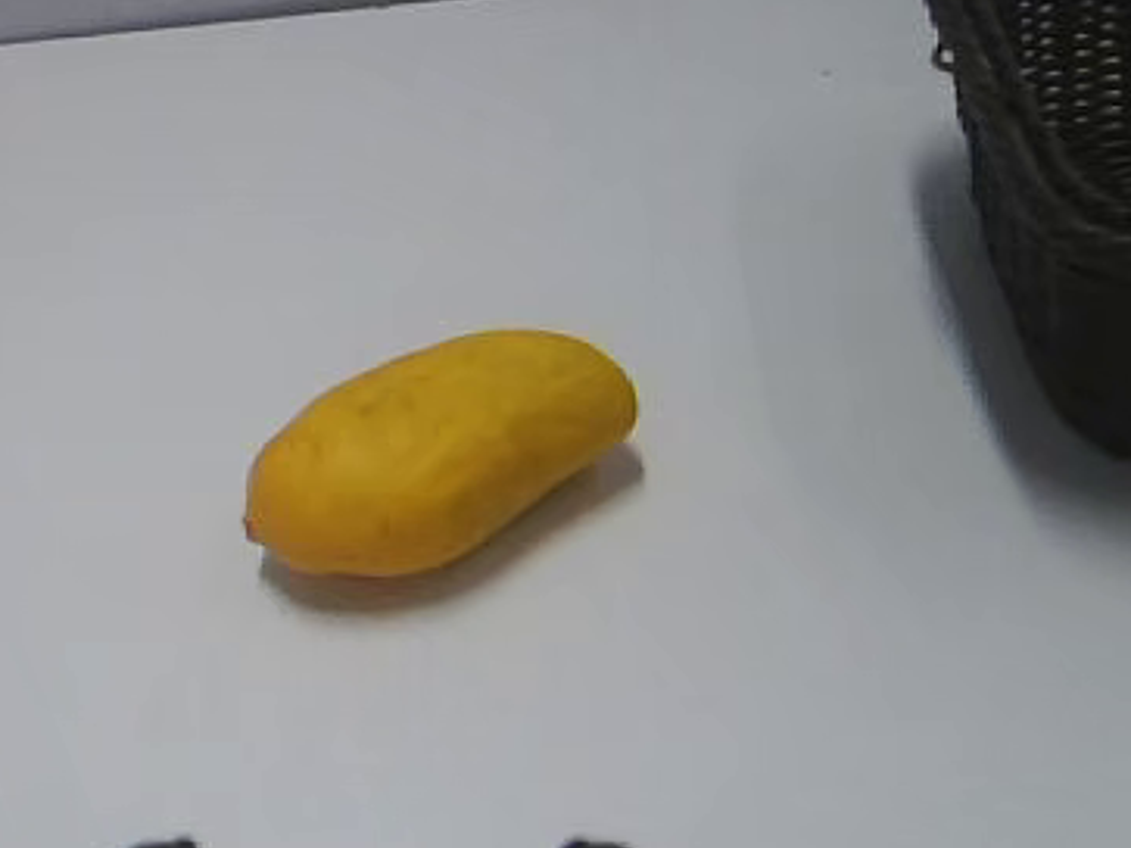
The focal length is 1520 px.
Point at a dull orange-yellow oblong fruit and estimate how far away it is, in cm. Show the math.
Position in the image: (434, 450)
Endpoints: (259, 541), (613, 364)
Apparent size = √((613 − 259)² + (541 − 364)²) = 396 px
Physical size ≈ 12.6 cm
Distance = focal length × physical size ÷ apparent size = 1520 × 12.6 ÷ 396 = 48.4 cm
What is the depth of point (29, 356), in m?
0.57
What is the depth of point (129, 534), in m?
0.50
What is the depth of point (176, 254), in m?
0.61
